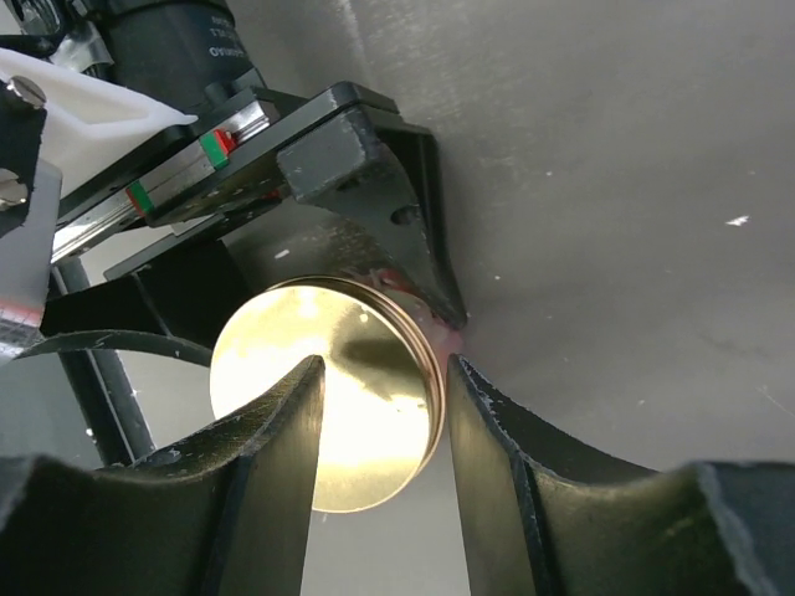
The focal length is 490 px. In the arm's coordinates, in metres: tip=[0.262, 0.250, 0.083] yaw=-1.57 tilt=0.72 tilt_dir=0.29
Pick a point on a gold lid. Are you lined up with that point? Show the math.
Gold lid: pixel (385, 402)
Where the gripper would land, going straight down: (386, 366)
Error right in the picture ≈ 0.000 m
Error up in the picture ≈ -0.012 m
Picture right, in the arm's axes = (cos(yaw), sin(yaw)) = (cos(-1.57), sin(-1.57)) = (0.001, -1.000)
Picture up, in the arm's axes = (-sin(yaw), cos(yaw)) = (1.000, 0.001)
Move = error right × picture right + error up × picture up = 0.000 × (0.001, -1.000) + (-0.012) × (1.000, 0.001) = (-0.012, 0.000) m
New position = tip + move = (0.262, 0.250) + (-0.012, 0.000) = (0.250, 0.250) m
Length of the move = √((-0.012)² + 0.000²) = 0.012 m
Lined up (within 0.02 m)? 0.012 < 0.02, so yes
